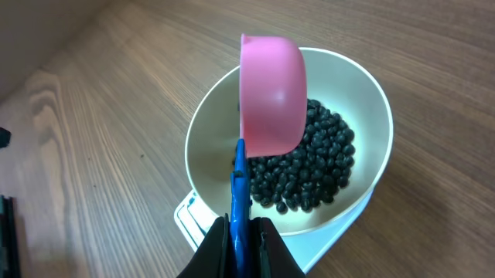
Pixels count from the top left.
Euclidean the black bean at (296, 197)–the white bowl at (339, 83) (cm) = 10.9
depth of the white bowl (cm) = 22.5
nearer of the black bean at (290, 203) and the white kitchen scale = black bean
